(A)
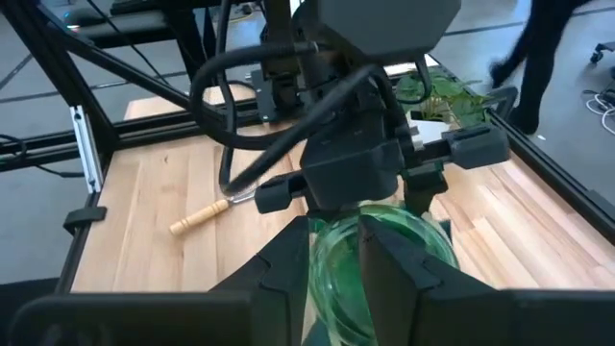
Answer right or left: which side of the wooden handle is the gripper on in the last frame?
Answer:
right
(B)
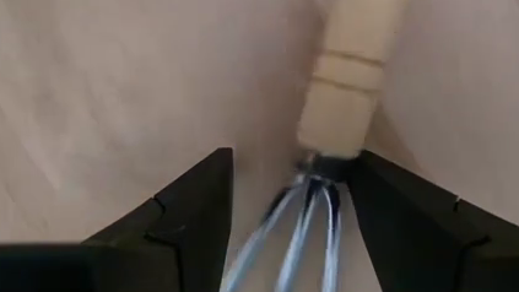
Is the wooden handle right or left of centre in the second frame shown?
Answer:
right
